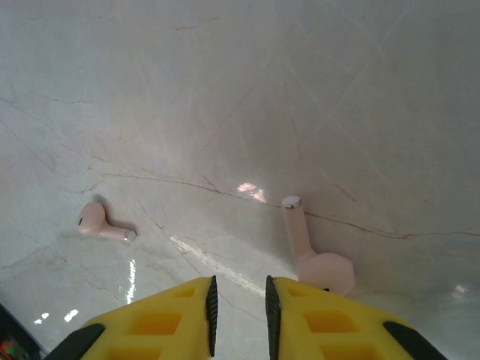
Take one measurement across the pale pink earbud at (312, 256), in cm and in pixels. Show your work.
Physical size: about 2.7 cm
Edges: (285, 222), (343, 294)
Size in pixels = sqrt((343 - 285)^2 + (294 - 222)^2) = 92 px
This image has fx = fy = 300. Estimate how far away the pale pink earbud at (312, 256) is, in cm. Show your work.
Depth = focal length * physical size / size in pixels = 300 * 2.7 / 92 = 8.8 cm
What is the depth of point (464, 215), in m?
0.068
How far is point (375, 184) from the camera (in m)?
0.077
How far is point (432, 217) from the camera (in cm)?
7.2
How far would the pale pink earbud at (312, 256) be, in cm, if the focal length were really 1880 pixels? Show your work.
Depth = focal length * physical size / size in pixels = 1880 * 2.7 / 92 = 55.2 cm
